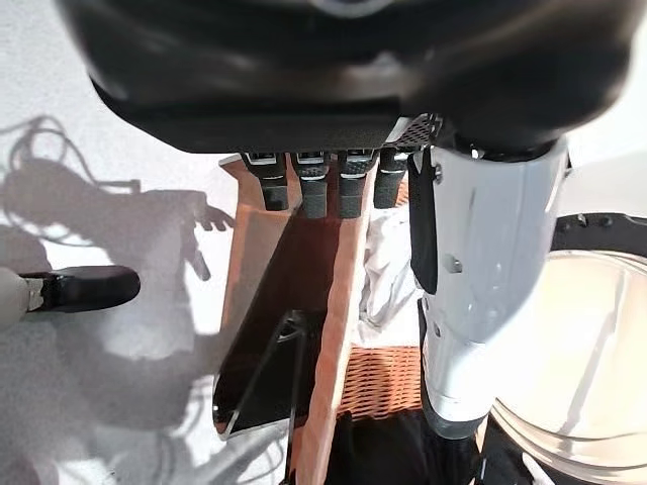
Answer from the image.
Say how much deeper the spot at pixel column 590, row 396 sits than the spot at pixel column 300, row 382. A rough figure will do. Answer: 10 cm
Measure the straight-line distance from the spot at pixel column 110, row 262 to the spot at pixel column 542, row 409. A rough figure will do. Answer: 65 cm
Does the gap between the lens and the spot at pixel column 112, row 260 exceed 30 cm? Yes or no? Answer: yes
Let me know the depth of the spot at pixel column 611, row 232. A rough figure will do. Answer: 45 cm
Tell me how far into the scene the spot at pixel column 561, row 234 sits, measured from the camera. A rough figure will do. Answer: 49 cm
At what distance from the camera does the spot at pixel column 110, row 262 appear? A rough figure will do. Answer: 49 cm
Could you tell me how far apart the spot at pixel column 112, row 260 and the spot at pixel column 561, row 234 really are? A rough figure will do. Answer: 68 cm
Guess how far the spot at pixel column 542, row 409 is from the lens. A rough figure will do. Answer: 44 cm
